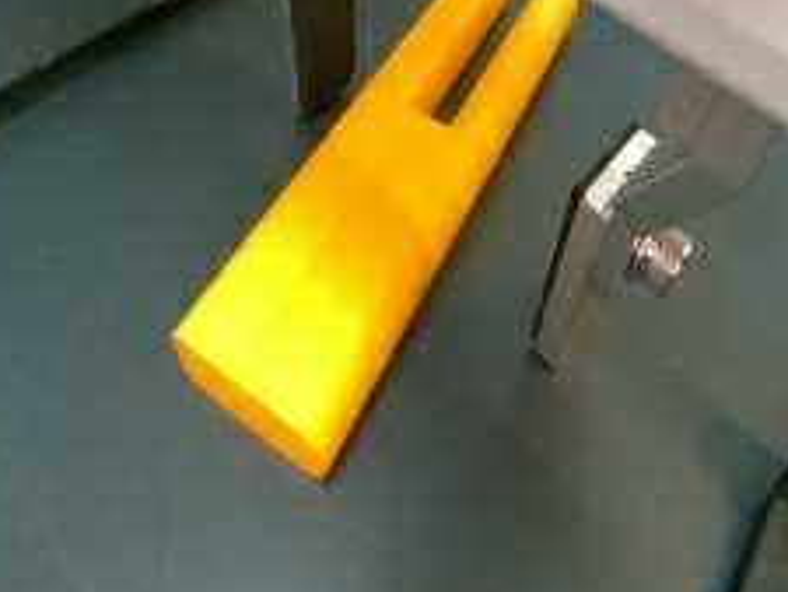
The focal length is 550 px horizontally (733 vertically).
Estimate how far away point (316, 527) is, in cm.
11.1
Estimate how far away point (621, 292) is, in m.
0.14
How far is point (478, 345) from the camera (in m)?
0.13
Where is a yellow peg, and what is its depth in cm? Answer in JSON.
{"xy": [295, 334], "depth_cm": 11.4}
